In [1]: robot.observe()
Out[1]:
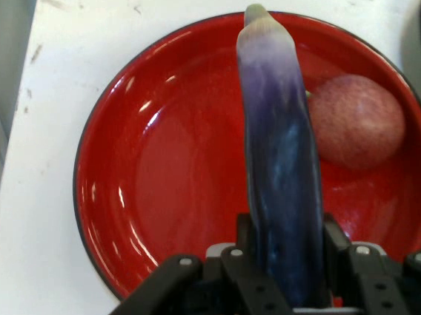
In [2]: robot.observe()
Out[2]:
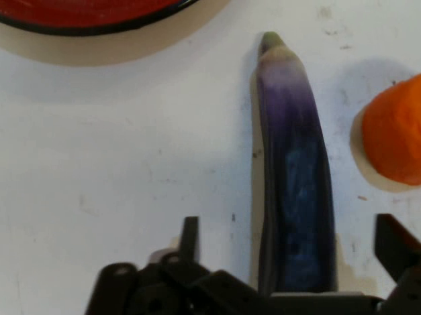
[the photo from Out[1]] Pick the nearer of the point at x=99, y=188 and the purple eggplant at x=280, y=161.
the purple eggplant at x=280, y=161
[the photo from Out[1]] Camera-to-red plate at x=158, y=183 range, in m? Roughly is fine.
around 0.34 m
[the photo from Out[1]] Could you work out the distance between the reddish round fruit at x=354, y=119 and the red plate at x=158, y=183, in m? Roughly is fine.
around 0.15 m
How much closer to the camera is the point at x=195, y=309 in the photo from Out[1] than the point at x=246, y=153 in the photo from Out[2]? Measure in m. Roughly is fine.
0.12 m
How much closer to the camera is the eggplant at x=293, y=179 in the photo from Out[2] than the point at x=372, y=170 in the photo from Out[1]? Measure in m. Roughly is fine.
0.11 m
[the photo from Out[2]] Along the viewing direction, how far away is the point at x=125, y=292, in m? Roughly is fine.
around 0.11 m
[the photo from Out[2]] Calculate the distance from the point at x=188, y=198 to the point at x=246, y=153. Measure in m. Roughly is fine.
around 0.05 m
